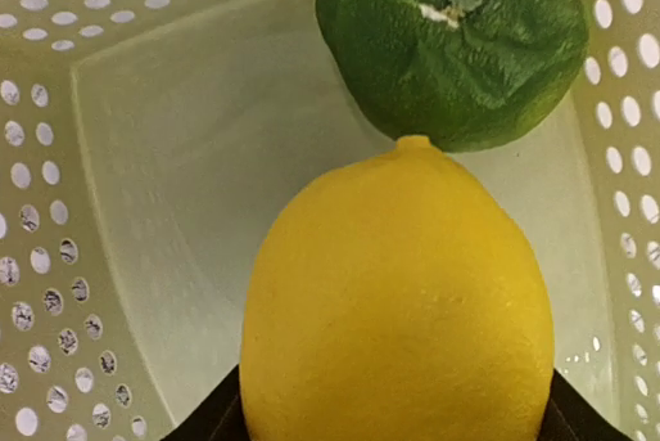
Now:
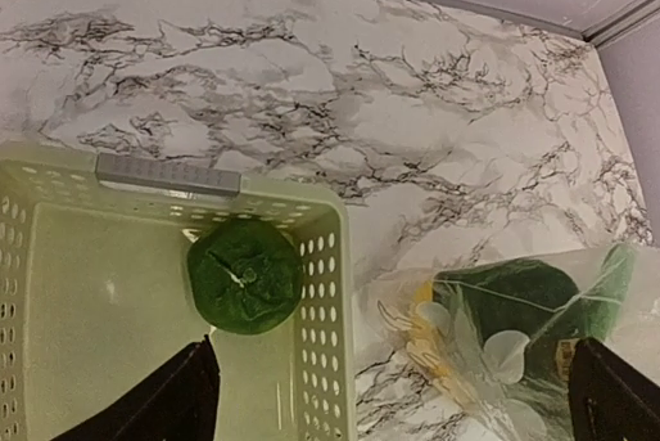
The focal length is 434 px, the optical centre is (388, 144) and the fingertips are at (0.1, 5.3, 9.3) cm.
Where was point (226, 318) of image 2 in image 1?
[438, 116]
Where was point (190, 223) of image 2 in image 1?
out of view
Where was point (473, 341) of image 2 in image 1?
out of view
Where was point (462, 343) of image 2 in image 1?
out of view
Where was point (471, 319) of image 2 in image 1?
out of view
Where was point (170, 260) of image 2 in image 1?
[303, 59]
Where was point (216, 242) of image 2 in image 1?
out of view
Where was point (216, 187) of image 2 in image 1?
out of view
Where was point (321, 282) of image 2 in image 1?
out of view
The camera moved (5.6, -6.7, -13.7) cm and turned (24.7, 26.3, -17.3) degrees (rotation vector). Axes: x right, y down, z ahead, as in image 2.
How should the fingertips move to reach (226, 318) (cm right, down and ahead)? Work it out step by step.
Match in image 1: (438, 116)
Lens distortion: too large to triangulate
Depth by eye ≈ 22.4 cm
Right of the camera ≈ -9.3 cm
Down from the camera ≈ 9.9 cm
From the fingertips = (right, down, depth) - fingertips = (-9.3, 9.9, 22.4) - (0.1, 5.3, 9.3) = (-9.4, 4.6, 13.1) cm
Is that point where the fingertips would close? no
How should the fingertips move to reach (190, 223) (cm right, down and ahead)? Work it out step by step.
Match in image 1: out of view, so can't triangulate
Depth by eye ≈ 27.0 cm
Right of the camera ≈ -13.4 cm
Down from the camera ≈ 5.3 cm
From the fingertips = (right, down, depth) - fingertips = (-13.4, 5.3, 27.0) - (0.1, 5.3, 9.3) = (-13.5, 0.0, 17.7) cm
Is that point where the fingertips would close? no
